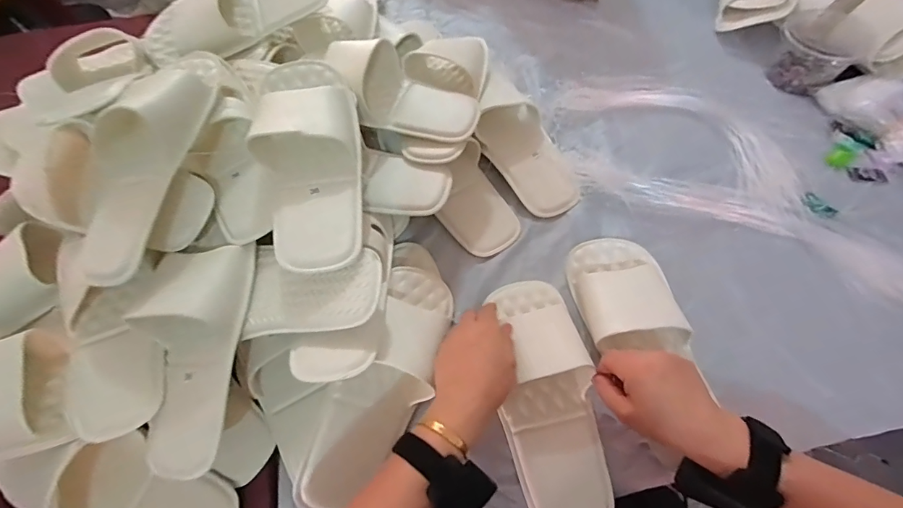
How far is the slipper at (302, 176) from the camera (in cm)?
46.8
